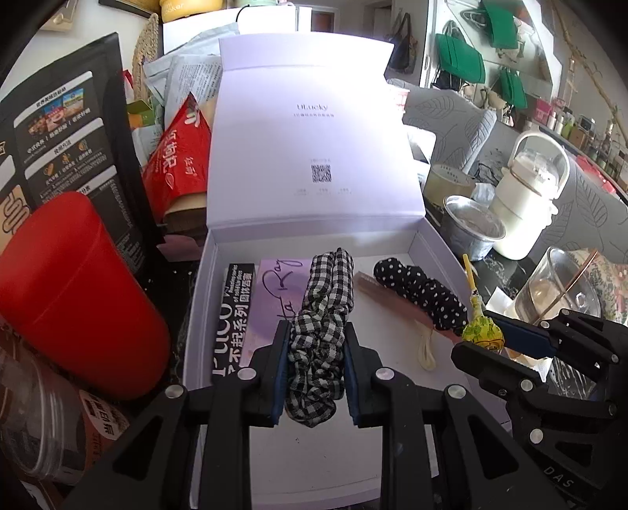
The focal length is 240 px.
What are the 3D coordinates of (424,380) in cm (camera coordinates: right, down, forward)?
(9.5, 9.8, 17.2)

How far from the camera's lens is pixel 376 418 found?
0.065 metres

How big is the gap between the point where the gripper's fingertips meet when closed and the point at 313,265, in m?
0.035

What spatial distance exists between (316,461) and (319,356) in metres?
0.105

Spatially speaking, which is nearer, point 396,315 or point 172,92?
point 396,315

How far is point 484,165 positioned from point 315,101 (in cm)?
188.7

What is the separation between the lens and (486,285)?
25.0cm

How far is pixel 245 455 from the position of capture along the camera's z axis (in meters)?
0.048

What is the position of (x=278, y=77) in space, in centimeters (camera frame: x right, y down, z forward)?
(-4.3, -23.3, 23.1)

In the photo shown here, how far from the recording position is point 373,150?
236mm

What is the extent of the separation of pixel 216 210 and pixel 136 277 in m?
0.117

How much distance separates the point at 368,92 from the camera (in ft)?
0.805

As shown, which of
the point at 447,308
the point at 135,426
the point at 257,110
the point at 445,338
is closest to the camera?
the point at 135,426

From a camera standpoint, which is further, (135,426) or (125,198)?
(125,198)

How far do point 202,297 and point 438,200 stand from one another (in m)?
0.382

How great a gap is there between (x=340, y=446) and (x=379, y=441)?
0.097 ft

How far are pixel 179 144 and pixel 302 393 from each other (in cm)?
26.8

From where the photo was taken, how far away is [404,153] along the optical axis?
0.242m

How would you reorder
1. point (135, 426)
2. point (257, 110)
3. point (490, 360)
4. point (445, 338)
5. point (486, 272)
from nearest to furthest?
point (135, 426), point (490, 360), point (445, 338), point (257, 110), point (486, 272)

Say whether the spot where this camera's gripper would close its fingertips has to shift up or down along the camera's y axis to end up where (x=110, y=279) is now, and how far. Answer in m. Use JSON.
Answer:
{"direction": "up", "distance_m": 0.026}

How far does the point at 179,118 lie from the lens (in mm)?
226

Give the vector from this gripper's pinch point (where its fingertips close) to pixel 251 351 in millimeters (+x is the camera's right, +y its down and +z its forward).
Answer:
(-36, 16, 3)

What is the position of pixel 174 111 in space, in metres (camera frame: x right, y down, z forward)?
(-0.232, -0.260, 0.295)

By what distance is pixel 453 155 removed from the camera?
466 mm

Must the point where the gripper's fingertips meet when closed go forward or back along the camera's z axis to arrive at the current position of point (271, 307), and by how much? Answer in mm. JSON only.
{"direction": "forward", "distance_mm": 25}

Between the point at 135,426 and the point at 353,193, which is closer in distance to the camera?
the point at 135,426

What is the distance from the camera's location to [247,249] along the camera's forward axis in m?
0.232
